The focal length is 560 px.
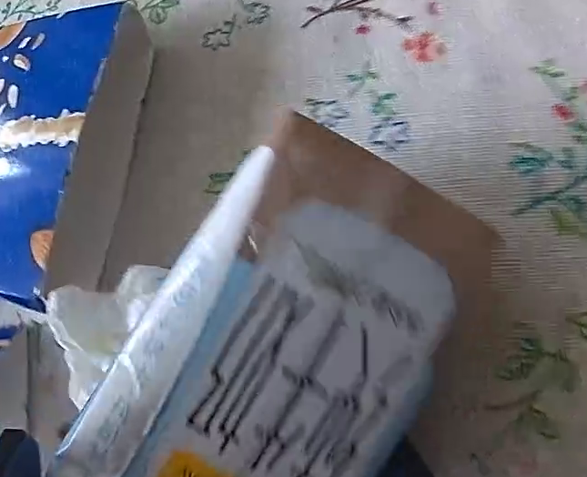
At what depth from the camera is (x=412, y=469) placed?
3.90 inches

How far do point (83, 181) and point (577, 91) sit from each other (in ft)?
0.447

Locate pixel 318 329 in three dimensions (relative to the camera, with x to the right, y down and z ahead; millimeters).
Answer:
(4, 15, 96)

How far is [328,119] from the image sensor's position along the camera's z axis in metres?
0.150

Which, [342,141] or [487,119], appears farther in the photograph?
[487,119]

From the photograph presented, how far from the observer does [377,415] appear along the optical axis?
0.313 feet

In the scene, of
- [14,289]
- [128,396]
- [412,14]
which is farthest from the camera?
[412,14]

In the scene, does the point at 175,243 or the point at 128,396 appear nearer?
the point at 128,396

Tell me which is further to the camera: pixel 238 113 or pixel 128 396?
pixel 238 113

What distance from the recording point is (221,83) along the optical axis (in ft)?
0.535

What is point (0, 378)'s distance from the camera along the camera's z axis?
142 mm

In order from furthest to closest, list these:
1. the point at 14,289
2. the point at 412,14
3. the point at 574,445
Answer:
the point at 412,14 > the point at 14,289 > the point at 574,445

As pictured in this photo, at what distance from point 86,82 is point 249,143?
4.9cm

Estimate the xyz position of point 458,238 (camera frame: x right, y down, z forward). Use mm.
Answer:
(32, 0, 105)

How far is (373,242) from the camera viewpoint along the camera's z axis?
99 millimetres

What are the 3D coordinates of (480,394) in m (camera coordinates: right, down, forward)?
(0.045, 0.035, 0.122)

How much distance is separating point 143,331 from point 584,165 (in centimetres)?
11.4

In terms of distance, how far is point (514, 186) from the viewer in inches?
5.26

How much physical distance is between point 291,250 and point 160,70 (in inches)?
3.98

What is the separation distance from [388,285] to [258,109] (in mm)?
79

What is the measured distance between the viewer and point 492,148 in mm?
137

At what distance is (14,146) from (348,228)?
0.339ft

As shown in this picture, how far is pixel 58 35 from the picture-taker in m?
0.153
